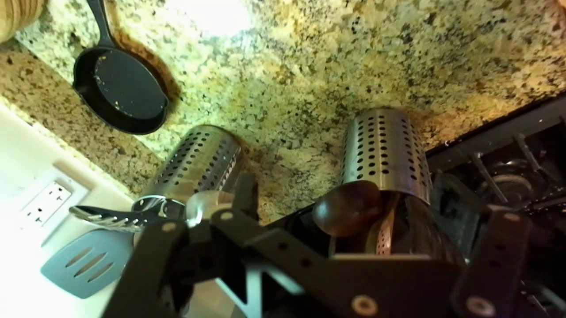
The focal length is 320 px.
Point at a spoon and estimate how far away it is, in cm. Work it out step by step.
Position in the image: (346, 209)
Edge pixels: (316, 224), (380, 193)
Size in pixels = sqrt((380 - 316)**2 + (224 - 193)**2) = 71 px
Actual size ~ 7.6 cm
Depth = focal length * actual size / size in pixels = 320 * 7.6 / 71 = 34.3 cm
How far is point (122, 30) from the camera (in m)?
0.494
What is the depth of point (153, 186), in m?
0.476
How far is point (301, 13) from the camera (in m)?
0.429
